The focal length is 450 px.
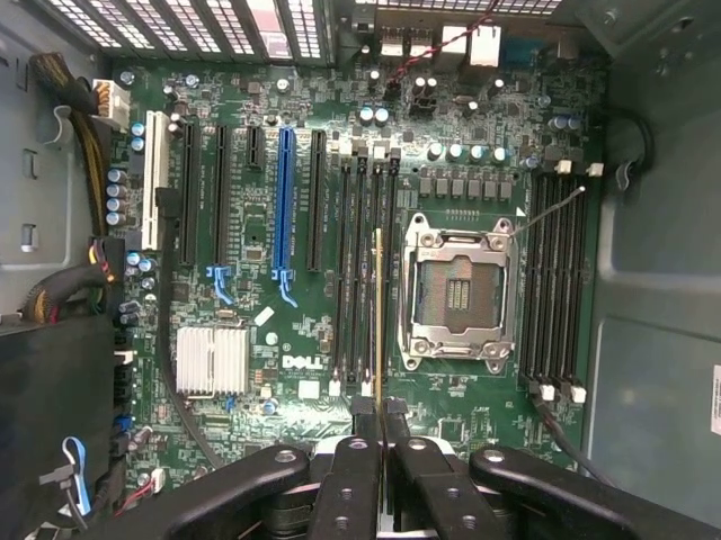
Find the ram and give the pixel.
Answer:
[377, 326]

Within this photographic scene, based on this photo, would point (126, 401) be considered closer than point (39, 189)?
No

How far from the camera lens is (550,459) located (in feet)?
0.980

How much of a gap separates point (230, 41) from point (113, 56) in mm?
87

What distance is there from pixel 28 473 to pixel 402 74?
0.295 meters

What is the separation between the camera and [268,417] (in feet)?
0.968

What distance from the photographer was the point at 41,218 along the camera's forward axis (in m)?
0.238

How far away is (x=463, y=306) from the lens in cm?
29.2

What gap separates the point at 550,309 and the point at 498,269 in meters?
0.045

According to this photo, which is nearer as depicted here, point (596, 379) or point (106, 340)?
point (106, 340)

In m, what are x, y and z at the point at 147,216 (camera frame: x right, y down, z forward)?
(-0.132, -0.037, 0.274)

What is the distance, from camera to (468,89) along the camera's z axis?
289 millimetres

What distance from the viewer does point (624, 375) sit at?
0.860 feet

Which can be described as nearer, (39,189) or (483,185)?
(39,189)

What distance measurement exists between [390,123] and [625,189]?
15.3cm

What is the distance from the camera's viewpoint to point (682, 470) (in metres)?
0.214

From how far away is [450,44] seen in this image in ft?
0.854

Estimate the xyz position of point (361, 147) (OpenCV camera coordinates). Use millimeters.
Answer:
(1, -78, 270)

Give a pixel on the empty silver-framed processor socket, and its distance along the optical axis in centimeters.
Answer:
(456, 287), 29.1 centimeters
